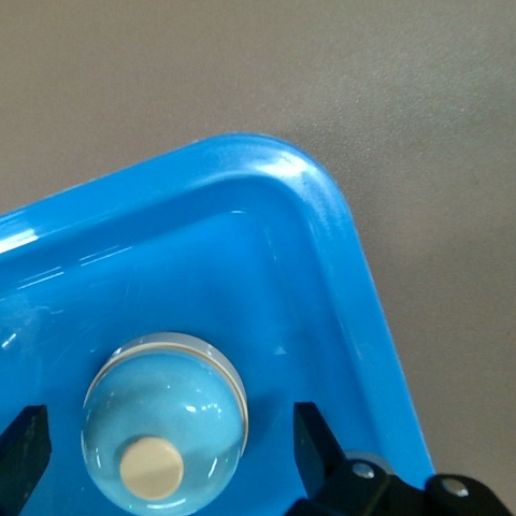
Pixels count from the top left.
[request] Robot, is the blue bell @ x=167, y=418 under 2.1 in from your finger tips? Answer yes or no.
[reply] yes
